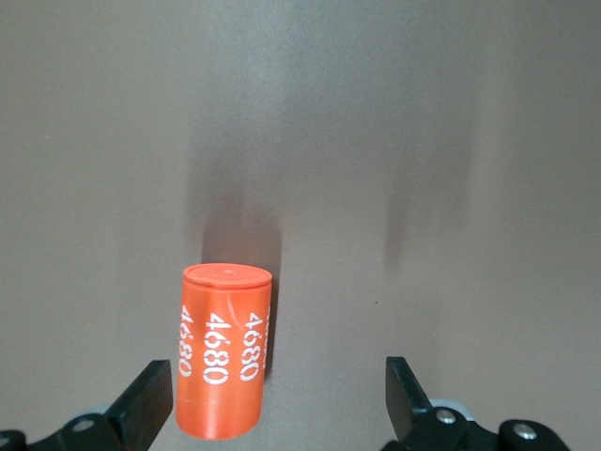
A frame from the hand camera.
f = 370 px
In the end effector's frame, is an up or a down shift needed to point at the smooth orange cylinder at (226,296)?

up

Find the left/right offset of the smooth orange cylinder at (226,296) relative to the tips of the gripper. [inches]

1.0 in left

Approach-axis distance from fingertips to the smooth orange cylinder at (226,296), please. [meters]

around 0.007 m

